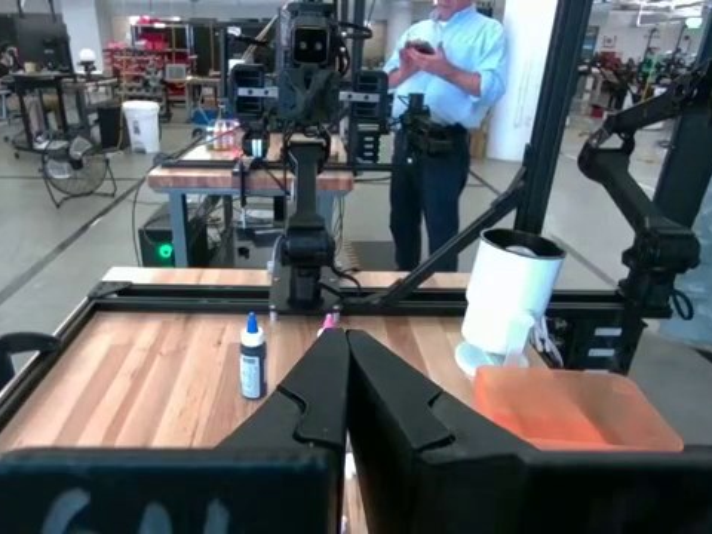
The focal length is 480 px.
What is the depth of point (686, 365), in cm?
205.5
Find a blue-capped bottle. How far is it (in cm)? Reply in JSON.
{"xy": [252, 334], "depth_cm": 59.7}
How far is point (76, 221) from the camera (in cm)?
359.7
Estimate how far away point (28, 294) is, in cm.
253.7
